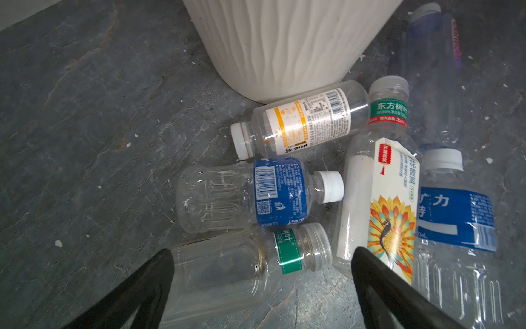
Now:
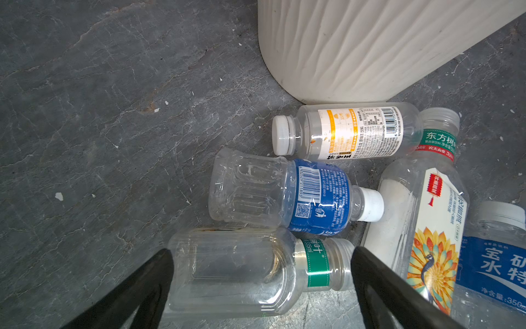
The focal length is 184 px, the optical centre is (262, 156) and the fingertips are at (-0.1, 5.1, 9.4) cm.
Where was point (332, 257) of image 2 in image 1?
[303, 242]
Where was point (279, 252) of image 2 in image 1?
[262, 248]
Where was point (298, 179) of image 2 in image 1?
[254, 180]
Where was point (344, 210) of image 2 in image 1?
[301, 198]
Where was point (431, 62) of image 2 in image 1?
[353, 42]
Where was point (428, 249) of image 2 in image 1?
[383, 216]
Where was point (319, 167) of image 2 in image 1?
[274, 163]
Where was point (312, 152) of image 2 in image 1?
[269, 150]
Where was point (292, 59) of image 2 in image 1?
[235, 69]
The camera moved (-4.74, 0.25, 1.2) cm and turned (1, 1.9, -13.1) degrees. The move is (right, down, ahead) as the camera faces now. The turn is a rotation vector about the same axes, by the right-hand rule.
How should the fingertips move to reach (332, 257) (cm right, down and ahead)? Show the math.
Same point in image 1: (303, 242)
Lens distortion: small
Without the rotation = (303, 242) rotated by (-1, -1.9, 13.1) degrees = (276, 252)
Shift in x = 276 - 332 = -56 px
Pixels from centre = 276 - 262 = 14 px
Depth = (focal length × move right - pixels from centre × move ahead) / shift = (184 × (-4.74) - 14 × 1.2) / (-56) = (-872.16 - 16.8) / (-56) = -888.96 / (-56) = 15.9 cm
Right of the camera ≈ 6.1 cm
Down from the camera ≈ 8.2 cm
From the fingertips = (right, down, depth) - fingertips = (6.1, 8.2, 15.9) - (-0.1, 5.1, 9.4) = (6.2, 3.1, 6.5) cm
Between the fingers? no
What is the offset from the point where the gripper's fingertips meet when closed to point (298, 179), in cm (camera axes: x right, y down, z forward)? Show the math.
Same point in image 1: (254, 180)
Lens distortion: small
Without the rotation = (254, 180) rotated by (-1, -1.9, 13.1) degrees = (242, 180)
Shift in x = 242 - 298 = -56 px
Pixels from centre = 242 - 262 = -20 px
Depth = (focal length × move right - pixels from centre × move ahead) / shift = (184 × (-4.74) - (-20) × 1.2) / (-56) = (-872.16 - (-24)) / (-56) = -848.16 / (-56) = 15.1 cm
Right of the camera = (x - centre x) × depth / focal length = (298 - 262) × 15.1 / 184 = 3.0 cm
Down from the camera = (y - centre y) × depth / focal length = (179 - 156) × 15.1 / 184 = 1.9 cm
From the fingertips = (right, down, depth) - fingertips = (3.0, 1.9, 15.1) - (-0.1, 5.1, 9.4) = (3.1, -3.2, 5.7) cm
Between the fingers? no
